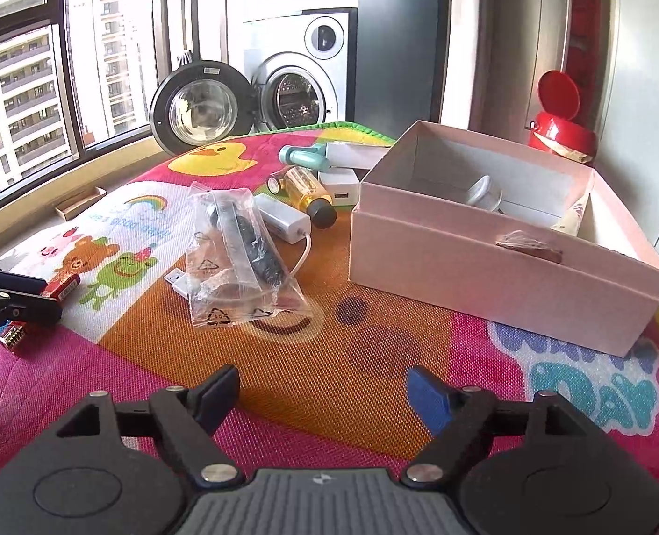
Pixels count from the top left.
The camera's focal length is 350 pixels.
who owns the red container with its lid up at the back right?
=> Can't tell who owns it from a photo.
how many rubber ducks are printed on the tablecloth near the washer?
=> just one
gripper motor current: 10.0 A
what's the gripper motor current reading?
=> 10.0 A
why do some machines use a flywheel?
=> It stores rotational energy and smooths out changes in speed.
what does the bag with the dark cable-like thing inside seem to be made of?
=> It looks like clear, thin plastic.
Let me know whether the open pink box at x=482, y=272 is farther from the camera than 40 centimetres. Reply YES or NO.
=> NO
